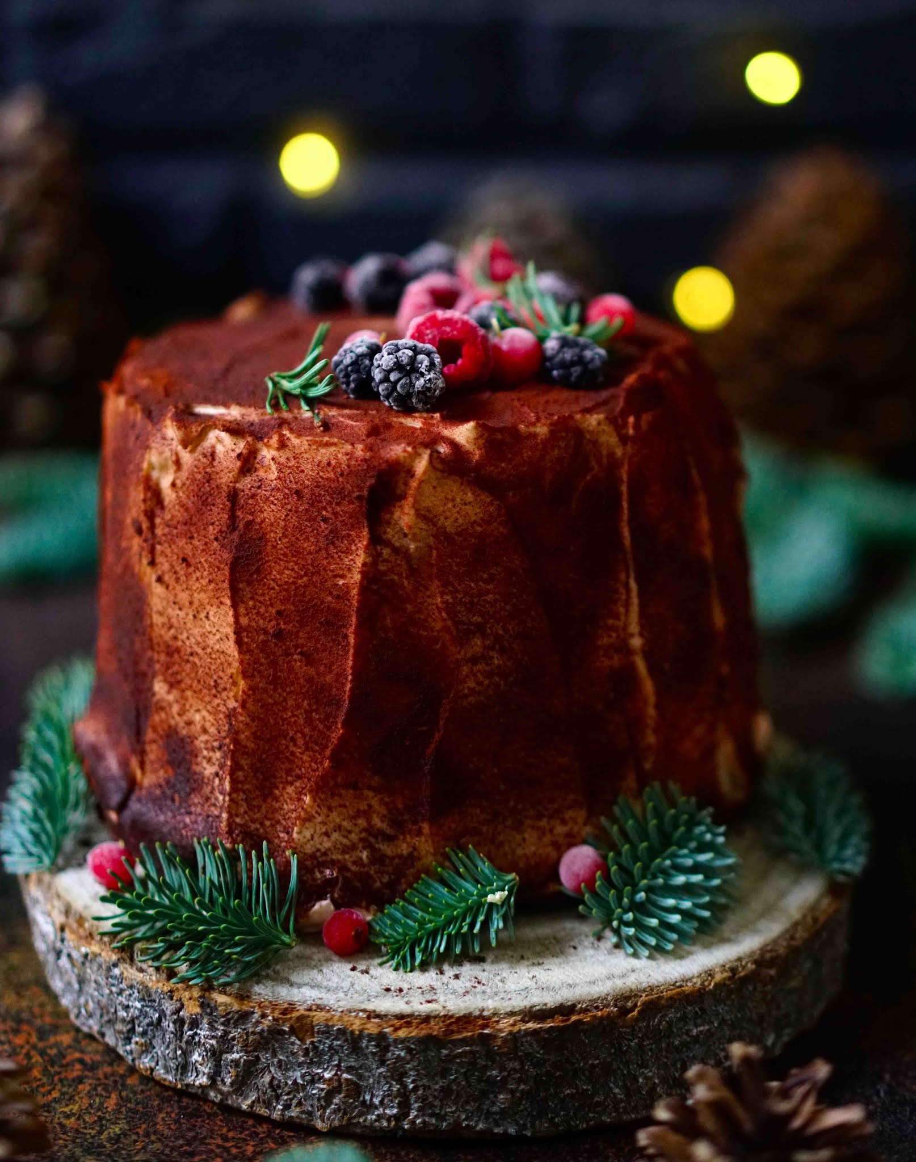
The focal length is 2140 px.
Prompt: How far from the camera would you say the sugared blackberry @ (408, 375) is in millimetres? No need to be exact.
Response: about 531mm

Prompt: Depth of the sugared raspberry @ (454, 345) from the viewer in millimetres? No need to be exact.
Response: about 546mm

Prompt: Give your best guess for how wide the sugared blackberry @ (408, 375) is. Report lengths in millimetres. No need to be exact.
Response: about 20mm

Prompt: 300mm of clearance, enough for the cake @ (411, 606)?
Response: yes

